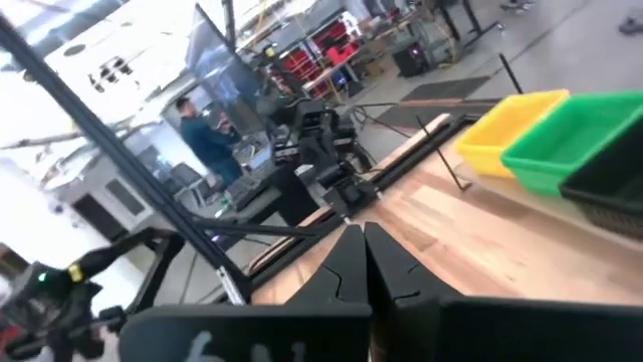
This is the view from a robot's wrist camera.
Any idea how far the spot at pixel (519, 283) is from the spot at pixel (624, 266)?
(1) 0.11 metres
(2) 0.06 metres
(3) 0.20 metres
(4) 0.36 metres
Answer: 1
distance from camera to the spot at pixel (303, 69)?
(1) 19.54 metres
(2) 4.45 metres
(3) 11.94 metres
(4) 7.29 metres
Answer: 2
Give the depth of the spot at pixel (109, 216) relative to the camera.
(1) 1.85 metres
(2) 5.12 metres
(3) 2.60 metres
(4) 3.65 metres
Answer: 4
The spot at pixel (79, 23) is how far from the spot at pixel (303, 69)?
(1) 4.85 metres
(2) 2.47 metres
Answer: 2
